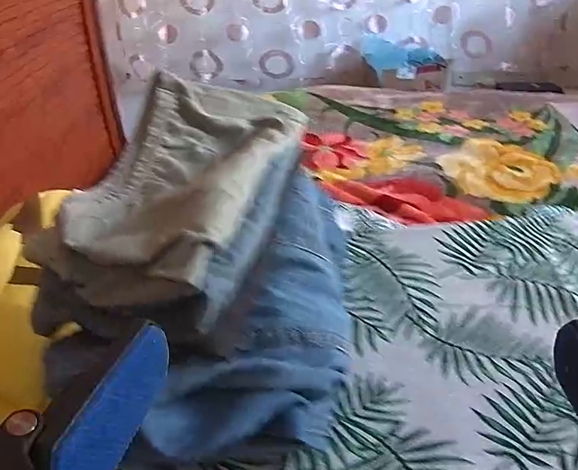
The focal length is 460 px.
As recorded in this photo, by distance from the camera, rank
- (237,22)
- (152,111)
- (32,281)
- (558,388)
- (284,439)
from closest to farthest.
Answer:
(284,439)
(558,388)
(152,111)
(32,281)
(237,22)

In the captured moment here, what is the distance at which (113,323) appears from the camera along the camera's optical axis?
234 millimetres

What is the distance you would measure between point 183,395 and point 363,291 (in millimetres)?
202

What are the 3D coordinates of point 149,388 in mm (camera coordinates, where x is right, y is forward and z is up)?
(-34, 104, -37)

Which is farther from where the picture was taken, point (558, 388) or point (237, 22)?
point (237, 22)

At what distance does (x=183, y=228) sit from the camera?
241 millimetres

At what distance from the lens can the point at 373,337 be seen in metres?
0.340

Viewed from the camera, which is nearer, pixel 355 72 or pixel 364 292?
pixel 364 292

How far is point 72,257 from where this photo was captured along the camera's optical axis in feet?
0.805

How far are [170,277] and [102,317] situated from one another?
5.4 cm

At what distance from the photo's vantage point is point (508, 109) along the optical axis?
1.259m

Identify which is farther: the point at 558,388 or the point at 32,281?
the point at 32,281

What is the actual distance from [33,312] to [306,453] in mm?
196

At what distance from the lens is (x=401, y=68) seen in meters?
1.789

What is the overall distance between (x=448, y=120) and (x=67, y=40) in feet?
3.369

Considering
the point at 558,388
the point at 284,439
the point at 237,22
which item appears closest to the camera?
the point at 284,439

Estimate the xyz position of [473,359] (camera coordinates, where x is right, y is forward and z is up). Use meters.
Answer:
(0.130, 0.308, -0.093)

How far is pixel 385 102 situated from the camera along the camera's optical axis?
4.370ft

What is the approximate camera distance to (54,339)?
0.276 metres

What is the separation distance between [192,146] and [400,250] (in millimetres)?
209

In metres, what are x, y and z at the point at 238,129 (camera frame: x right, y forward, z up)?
(-0.039, 0.340, 0.078)

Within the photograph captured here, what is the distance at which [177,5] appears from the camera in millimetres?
1821

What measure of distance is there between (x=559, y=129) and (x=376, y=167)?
577 millimetres
